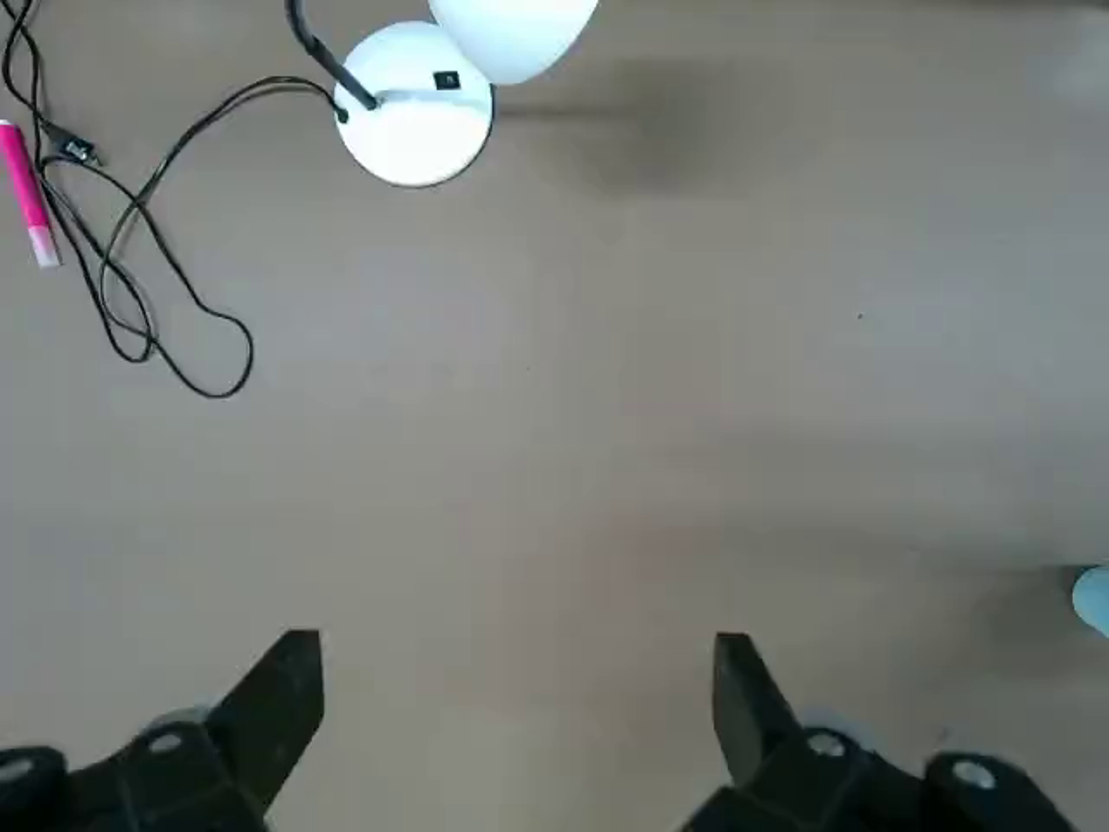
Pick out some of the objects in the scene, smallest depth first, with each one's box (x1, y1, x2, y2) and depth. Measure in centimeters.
1. white desk lamp: [286, 0, 598, 187]; 58.0 cm
2. black cable: [0, 0, 347, 399]; 62.3 cm

